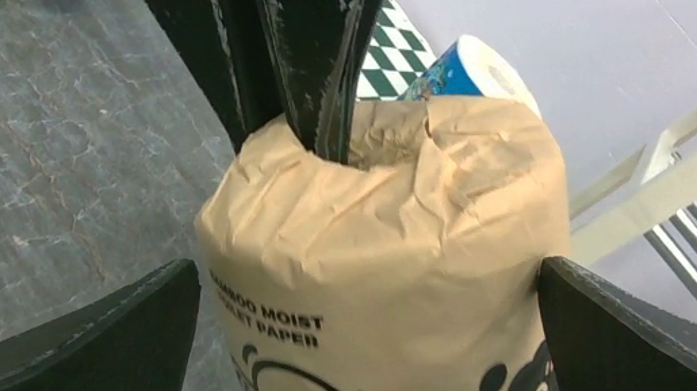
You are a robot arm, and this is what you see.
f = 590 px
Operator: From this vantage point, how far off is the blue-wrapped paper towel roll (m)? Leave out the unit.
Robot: 0.501
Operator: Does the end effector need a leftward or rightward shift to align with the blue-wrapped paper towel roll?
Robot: right
